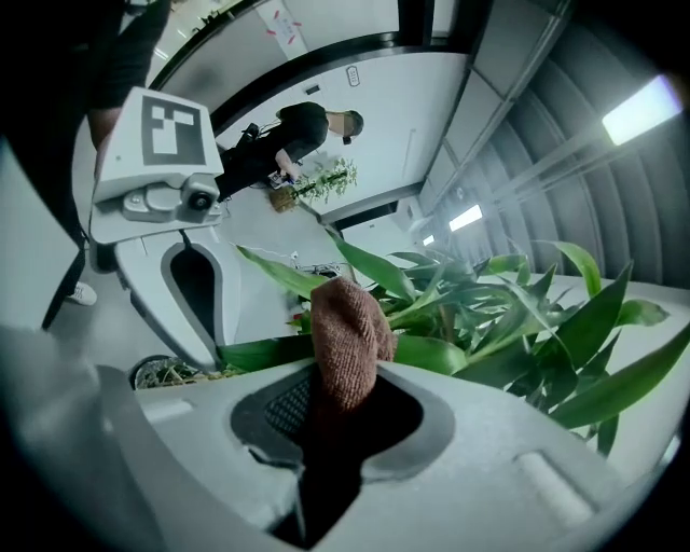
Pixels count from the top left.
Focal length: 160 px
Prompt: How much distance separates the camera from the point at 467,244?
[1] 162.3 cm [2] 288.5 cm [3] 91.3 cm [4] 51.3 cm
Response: [2]

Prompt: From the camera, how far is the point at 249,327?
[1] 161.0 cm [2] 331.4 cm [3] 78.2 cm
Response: [1]

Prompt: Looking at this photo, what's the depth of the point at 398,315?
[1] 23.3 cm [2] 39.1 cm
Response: [1]

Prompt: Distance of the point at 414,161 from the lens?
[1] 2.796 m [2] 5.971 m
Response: [1]

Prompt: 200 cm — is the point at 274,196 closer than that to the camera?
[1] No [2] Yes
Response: [1]

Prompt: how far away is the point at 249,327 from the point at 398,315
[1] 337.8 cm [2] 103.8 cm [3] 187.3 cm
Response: [3]

